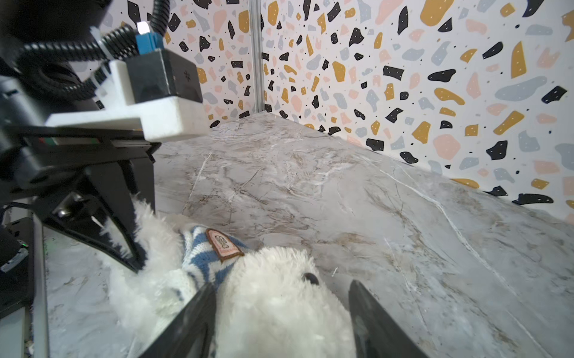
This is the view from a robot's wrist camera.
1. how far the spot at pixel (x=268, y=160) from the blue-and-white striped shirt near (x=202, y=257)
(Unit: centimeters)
42.6 centimeters.
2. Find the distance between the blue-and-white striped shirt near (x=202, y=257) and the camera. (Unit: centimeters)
14.7 centimeters.
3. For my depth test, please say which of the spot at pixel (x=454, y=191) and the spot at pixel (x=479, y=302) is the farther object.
The spot at pixel (x=454, y=191).
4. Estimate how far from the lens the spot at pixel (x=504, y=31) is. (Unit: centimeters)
38.9 centimeters.
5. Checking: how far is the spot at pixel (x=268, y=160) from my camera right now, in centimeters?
56.2 centimeters.
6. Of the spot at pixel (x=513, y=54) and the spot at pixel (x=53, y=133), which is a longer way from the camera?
The spot at pixel (x=513, y=54).
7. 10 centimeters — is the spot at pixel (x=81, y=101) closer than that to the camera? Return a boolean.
False
